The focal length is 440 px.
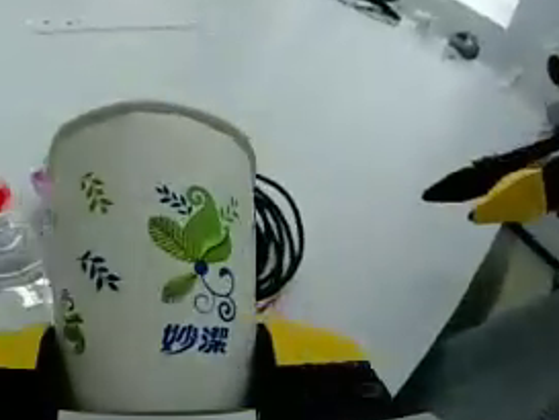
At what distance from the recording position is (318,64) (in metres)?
0.76

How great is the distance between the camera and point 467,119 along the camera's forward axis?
34.51 inches

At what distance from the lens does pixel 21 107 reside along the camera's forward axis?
0.35m

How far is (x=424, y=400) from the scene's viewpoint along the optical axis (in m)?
0.28

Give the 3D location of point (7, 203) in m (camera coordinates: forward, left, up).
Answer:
(0.200, 0.144, -0.001)

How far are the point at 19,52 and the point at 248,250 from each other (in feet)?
1.53

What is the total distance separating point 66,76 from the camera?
0.42 m

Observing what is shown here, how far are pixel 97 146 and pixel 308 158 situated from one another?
38.2 cm

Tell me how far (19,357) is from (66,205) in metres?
0.04

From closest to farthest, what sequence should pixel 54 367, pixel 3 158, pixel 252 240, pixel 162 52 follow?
pixel 54 367
pixel 252 240
pixel 3 158
pixel 162 52

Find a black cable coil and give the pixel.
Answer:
[279, 232]

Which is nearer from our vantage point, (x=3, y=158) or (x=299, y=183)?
(x=3, y=158)

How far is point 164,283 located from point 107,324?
17 mm

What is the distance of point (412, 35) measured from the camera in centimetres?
153.4

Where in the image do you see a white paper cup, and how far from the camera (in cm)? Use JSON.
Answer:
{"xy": [152, 242], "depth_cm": 10.0}

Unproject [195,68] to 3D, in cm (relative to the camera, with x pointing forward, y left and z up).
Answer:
(55.4, 11.0, 19.0)

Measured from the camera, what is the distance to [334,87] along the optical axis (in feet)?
2.30

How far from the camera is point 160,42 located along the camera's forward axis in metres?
0.59

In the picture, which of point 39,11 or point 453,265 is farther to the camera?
point 39,11
